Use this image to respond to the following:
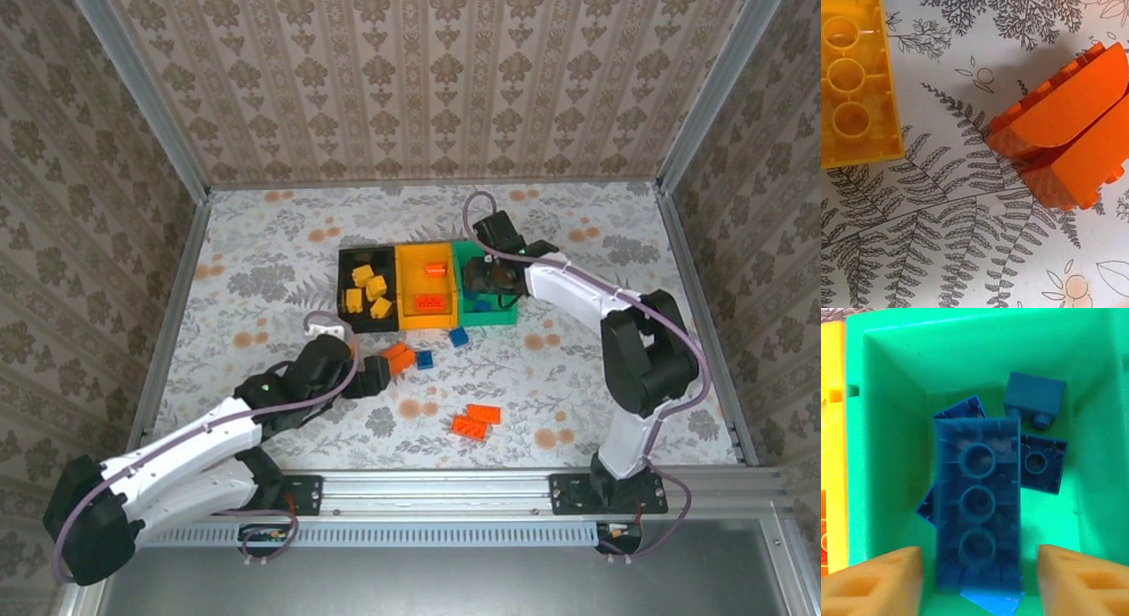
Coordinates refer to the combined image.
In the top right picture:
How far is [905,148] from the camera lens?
0.181 m

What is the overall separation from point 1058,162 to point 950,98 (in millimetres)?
55

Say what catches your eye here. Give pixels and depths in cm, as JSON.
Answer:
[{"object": "yellow lego", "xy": [846, 78], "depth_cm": 16.1}]

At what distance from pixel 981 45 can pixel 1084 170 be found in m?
0.073

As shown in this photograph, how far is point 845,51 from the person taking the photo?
159mm

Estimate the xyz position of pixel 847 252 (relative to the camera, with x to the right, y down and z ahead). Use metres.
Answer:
(-0.047, 0.036, 0.170)

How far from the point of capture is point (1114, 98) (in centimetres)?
17.4

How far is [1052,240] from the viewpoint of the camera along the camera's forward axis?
0.628 feet

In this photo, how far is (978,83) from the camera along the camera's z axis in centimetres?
19.4

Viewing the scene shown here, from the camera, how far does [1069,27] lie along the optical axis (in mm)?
210

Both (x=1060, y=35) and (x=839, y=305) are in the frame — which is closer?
(x=839, y=305)

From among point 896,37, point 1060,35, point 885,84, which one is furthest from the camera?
point 1060,35

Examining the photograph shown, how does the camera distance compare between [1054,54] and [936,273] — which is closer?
[936,273]

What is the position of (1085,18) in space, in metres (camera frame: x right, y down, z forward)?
(0.055, -0.067, 0.214)

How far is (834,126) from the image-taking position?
0.154 m

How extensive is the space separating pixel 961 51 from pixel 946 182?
58 mm

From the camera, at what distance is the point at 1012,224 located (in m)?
0.188

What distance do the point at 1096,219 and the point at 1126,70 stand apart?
6.8 cm
